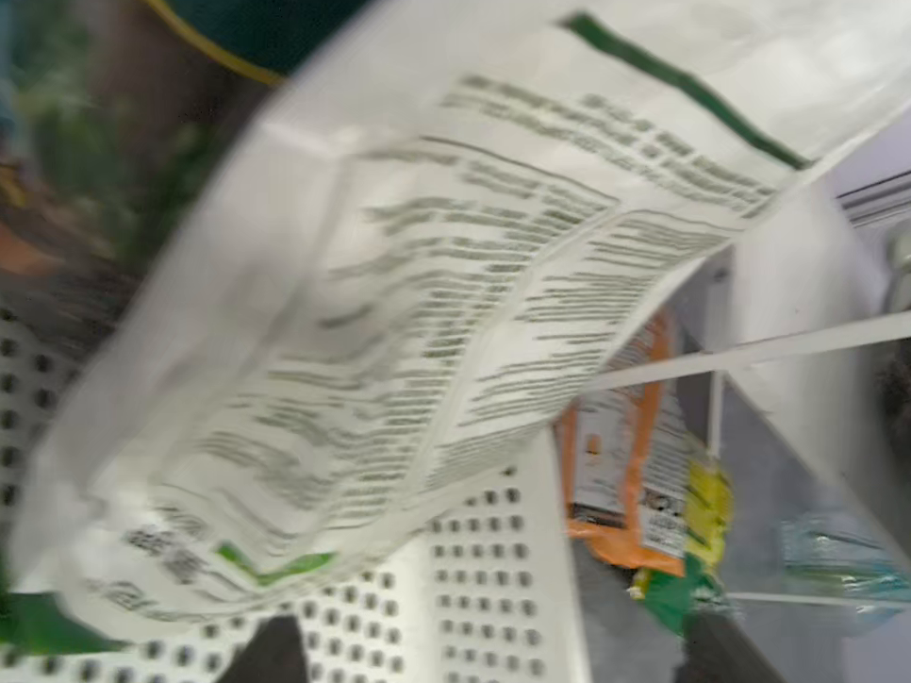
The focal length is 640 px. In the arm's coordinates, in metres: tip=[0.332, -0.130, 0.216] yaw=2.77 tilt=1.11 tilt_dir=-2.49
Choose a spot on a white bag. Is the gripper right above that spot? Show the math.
White bag: at (670, 24)
Spot straight below the gripper: (145, 616)
Error right in the picture ≈ -0.004 m
Error up in the picture ≈ 0.080 m
Picture right, in the arm's axes = (cos(yaw), sin(yaw)) = (cos(2.77), sin(2.77)) = (-0.932, 0.363)
Picture up, in the arm's axes = (-sin(yaw), cos(yaw)) = (-0.363, -0.932)
Move = error right × picture right + error up × picture up = -0.004 × (-0.932, 0.363) + 0.080 × (-0.363, -0.932) = (-0.025, -0.076) m
Goal = tip + move = (0.332, -0.130) + (-0.025, -0.076) = (0.307, -0.206) m
Distance to move = √((-0.025)² + (-0.076)²) = 0.080 m
Lined up (within 0.02 m)? 0.080 ≥ 0.02, so no
